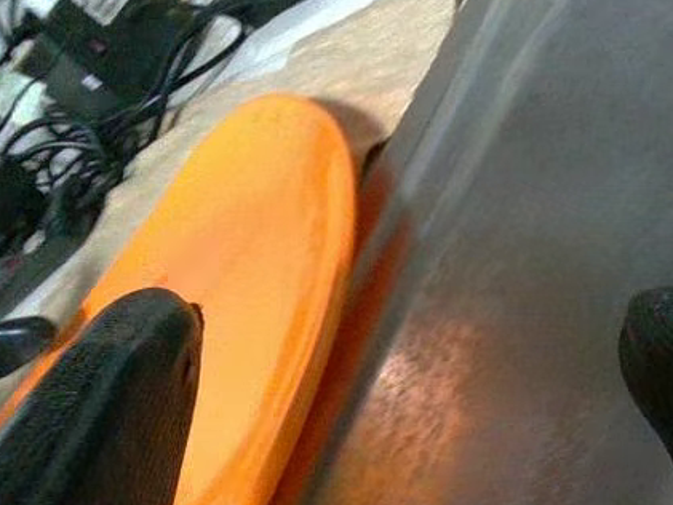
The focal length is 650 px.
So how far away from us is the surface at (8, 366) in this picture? It's about 30cm away.
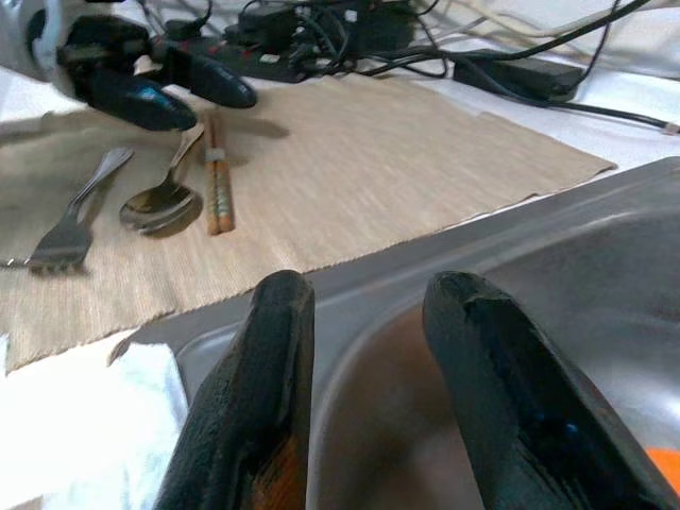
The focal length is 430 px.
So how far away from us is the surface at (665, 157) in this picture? It's about 34cm away.
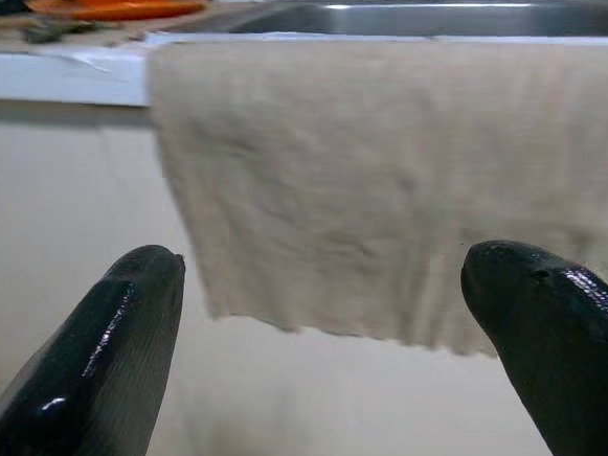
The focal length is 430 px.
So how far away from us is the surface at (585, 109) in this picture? It's about 24cm away.
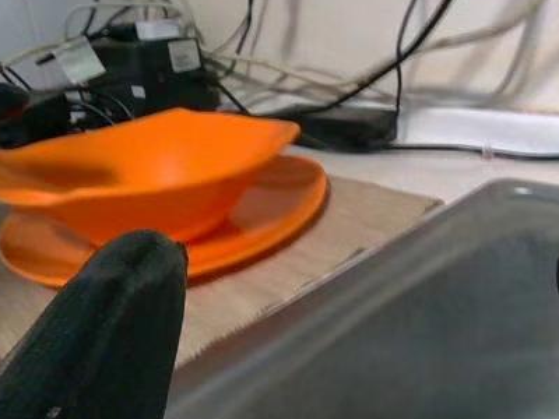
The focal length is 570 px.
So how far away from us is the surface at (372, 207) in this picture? It's about 40cm away.
